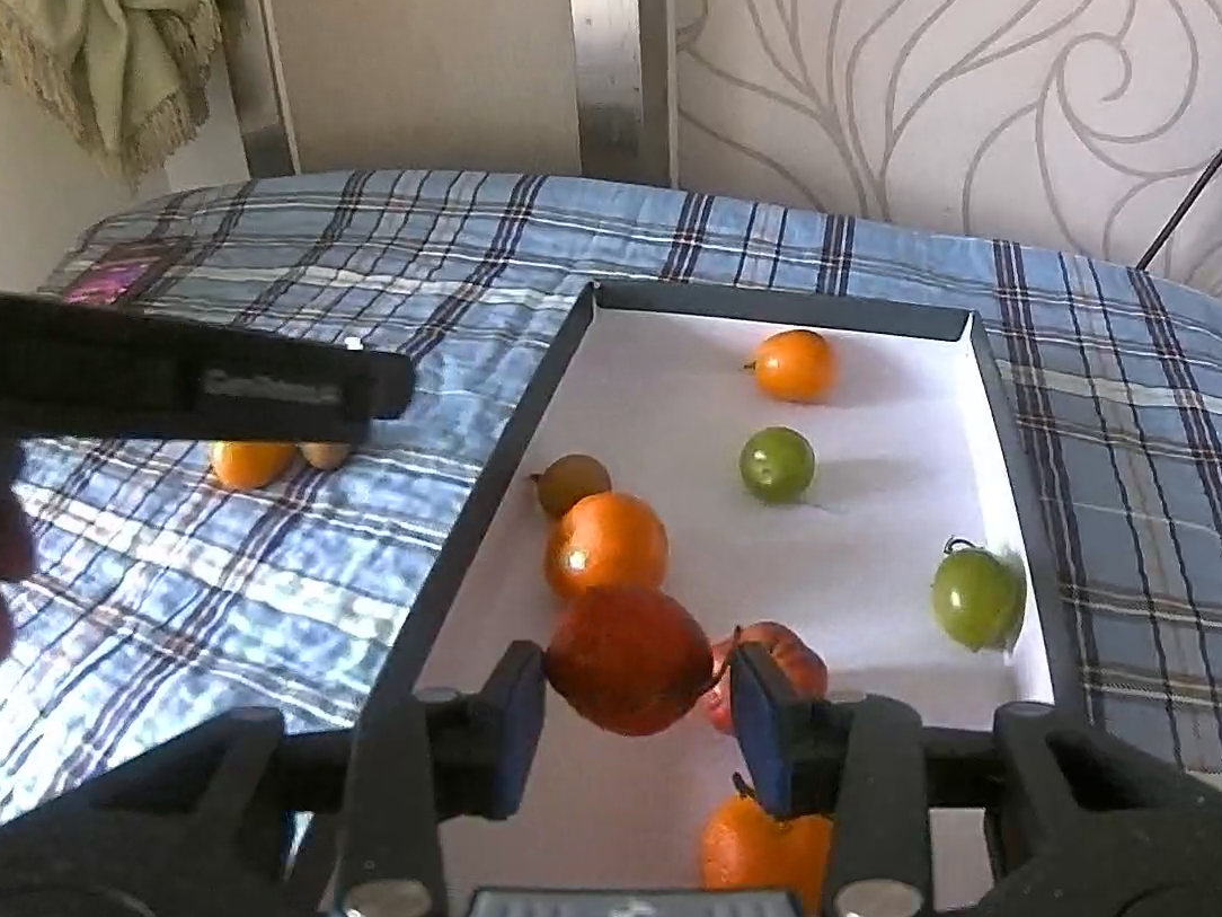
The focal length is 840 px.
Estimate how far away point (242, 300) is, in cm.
46.3
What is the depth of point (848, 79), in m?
0.553
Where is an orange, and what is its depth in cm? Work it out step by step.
Location: (612, 539)
Edges: (545, 550), (665, 535)
Size in the image = sqrt((665 - 545)^2 + (550 - 535)^2) = 121 px
True size ≈ 3.6 cm
Distance = focal length * true size / size in the image = 840 * 3.6 / 121 = 25.0 cm
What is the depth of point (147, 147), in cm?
60.4
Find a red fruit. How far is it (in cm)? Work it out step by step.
Location: (625, 657)
Edges: (582, 715), (673, 600)
Size in the image = sqrt((673 - 582)^2 + (715 - 600)^2) = 147 px
True size ≈ 2.4 cm
Distance = focal length * true size / size in the image = 840 * 2.4 / 147 = 13.7 cm
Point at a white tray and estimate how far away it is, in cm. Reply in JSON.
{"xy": [656, 396], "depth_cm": 35.5}
